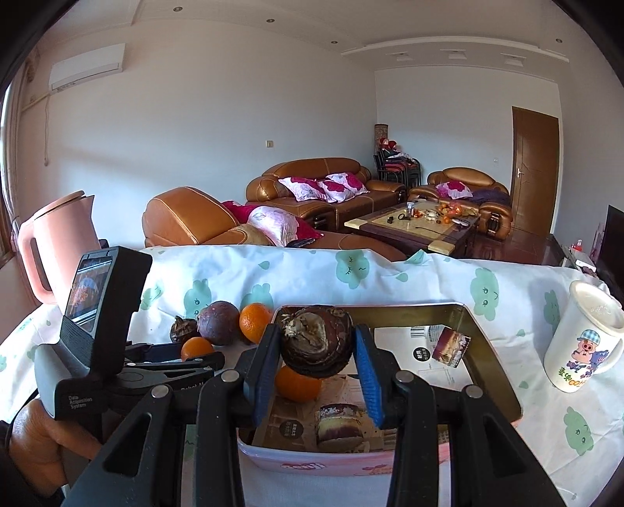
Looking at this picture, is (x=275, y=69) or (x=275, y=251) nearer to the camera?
(x=275, y=251)

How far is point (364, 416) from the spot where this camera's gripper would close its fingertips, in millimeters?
102

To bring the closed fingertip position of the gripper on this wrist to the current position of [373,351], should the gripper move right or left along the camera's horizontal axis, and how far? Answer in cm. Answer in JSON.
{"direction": "right", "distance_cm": 2.2}

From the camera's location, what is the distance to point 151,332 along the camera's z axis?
261mm

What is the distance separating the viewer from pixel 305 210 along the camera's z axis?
6.763 feet

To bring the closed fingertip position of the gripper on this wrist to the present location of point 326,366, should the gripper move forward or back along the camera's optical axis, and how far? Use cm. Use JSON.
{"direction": "back", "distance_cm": 2.3}

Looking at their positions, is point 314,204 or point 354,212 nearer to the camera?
point 314,204

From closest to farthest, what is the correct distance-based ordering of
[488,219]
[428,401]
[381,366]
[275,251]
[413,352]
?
1. [428,401]
2. [381,366]
3. [413,352]
4. [275,251]
5. [488,219]

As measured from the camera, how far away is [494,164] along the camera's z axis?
283.3 cm

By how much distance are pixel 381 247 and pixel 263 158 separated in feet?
6.386

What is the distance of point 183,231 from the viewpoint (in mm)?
1060

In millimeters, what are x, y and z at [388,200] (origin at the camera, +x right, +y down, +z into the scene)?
(988, -916, 3014)

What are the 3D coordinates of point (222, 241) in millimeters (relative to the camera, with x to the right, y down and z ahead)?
(-430, -126, 1051)

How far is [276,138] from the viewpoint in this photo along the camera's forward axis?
8.614 feet

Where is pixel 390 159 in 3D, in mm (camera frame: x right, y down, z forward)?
(1280, -1847, 3609)

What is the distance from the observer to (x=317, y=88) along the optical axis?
2.766 meters

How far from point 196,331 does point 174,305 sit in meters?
0.086

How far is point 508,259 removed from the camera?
2.139 m

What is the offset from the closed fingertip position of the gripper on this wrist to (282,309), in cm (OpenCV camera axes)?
(-3.3, 0.4, 10.7)

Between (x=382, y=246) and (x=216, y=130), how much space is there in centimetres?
206.0

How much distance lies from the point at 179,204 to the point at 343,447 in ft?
4.341

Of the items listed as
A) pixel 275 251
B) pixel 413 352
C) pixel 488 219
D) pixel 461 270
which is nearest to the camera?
pixel 413 352

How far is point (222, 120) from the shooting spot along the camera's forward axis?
2.065 metres

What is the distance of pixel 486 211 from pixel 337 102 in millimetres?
2724

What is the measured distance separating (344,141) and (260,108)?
1.615 m

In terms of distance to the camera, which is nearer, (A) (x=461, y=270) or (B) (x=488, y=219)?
(A) (x=461, y=270)

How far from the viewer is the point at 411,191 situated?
10.594 ft
